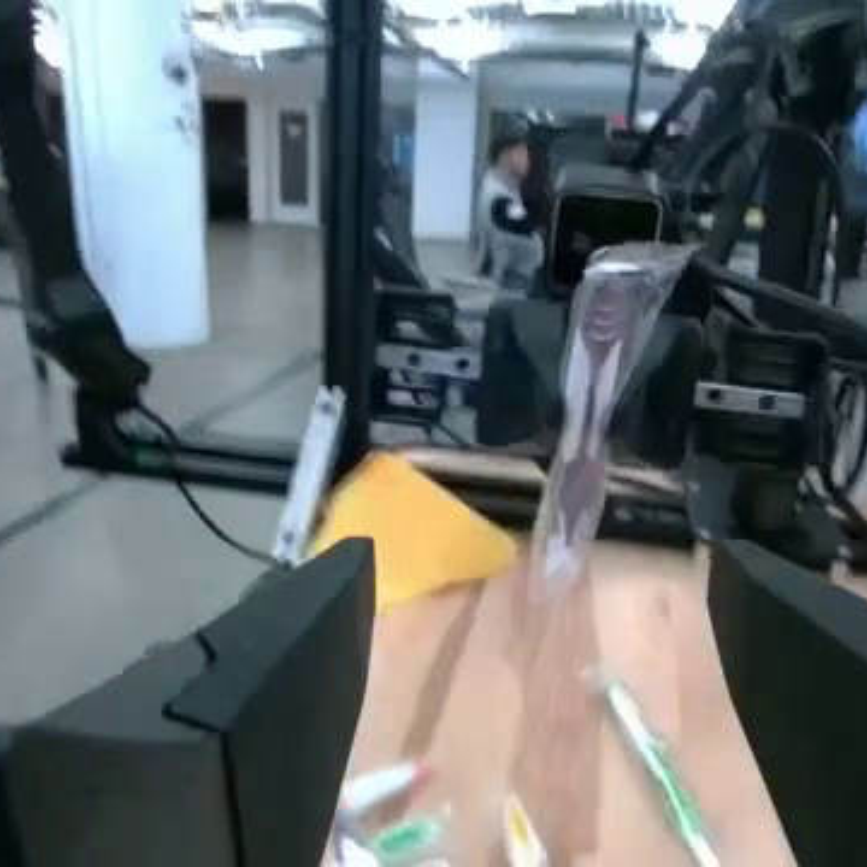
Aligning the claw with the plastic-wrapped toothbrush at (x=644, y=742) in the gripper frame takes 82mm to the right and 244mm down.
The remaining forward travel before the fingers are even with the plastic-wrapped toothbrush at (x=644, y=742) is 238mm.
